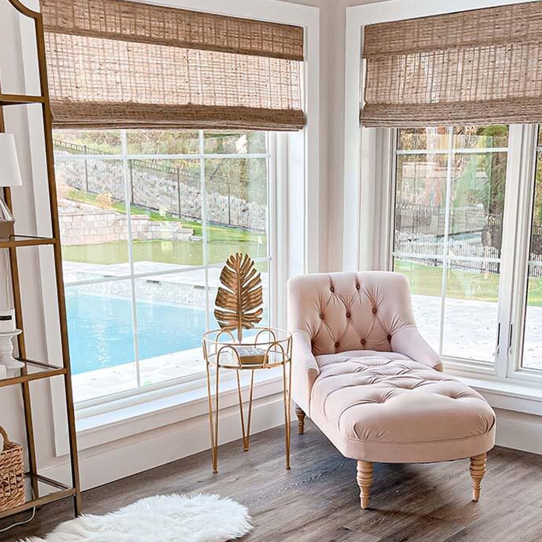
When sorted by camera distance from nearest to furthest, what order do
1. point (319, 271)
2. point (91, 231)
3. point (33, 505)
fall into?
1. point (33, 505)
2. point (91, 231)
3. point (319, 271)

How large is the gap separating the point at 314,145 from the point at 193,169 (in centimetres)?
80

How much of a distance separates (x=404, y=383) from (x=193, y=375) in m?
1.11

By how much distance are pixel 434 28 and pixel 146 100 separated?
151cm

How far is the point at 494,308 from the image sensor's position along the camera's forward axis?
4115 millimetres

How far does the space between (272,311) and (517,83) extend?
1.69 m

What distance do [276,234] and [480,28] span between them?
1.44 meters

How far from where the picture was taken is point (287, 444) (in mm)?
3638

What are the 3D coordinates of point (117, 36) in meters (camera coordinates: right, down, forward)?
(-0.65, -0.99, 3.36)

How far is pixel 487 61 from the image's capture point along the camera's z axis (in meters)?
3.86

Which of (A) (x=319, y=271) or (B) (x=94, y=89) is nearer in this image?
(B) (x=94, y=89)

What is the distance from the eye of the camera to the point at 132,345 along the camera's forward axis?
3700mm

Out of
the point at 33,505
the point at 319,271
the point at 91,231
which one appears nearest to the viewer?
the point at 33,505

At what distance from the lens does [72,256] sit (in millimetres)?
3427

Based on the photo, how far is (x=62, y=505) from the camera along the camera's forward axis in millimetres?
3222

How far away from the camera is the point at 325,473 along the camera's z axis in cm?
358

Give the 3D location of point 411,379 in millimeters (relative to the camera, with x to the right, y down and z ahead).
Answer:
(614, 477, 3495)

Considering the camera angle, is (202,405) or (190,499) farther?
(202,405)

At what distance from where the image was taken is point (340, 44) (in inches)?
172

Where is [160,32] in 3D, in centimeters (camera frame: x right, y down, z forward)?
(-49, -105, 355)

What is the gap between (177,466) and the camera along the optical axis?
3.68m

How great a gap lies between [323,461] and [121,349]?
109 centimetres

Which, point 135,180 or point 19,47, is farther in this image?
point 135,180
